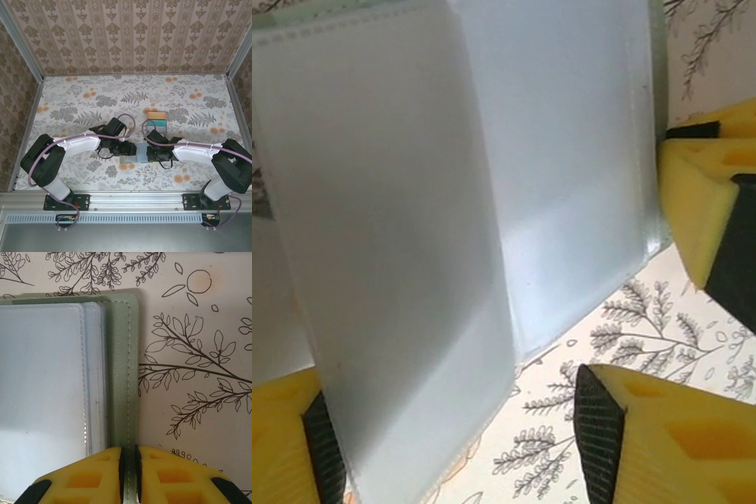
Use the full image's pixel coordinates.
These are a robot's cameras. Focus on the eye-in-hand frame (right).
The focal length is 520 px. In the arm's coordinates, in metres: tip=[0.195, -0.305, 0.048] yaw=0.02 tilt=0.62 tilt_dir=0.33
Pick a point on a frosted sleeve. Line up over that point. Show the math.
Frosted sleeve: at (385, 254)
Going straight down, the gripper lands at: (425, 353)
Offset right in the image ≈ -0.008 m
Offset up in the image ≈ 0.023 m
Image right, in the arm's axes = (cos(yaw), sin(yaw)) = (cos(0.02), sin(0.02)) = (1.000, 0.020)
Image up, in the arm's axes = (-sin(yaw), cos(yaw)) = (-0.020, 1.000)
Move = offset right * image right + offset up * image up = -0.008 * (1.000, 0.020) + 0.023 * (-0.020, 1.000) = (-0.008, 0.023) m
Target = tip + move = (0.195, -0.305) + (-0.008, 0.023) = (0.187, -0.282) m
Distance to move = sqrt((-0.008)^2 + 0.023^2) = 0.024 m
Lined up before moving (within 0.02 m)? 0.024 >= 0.02, so no
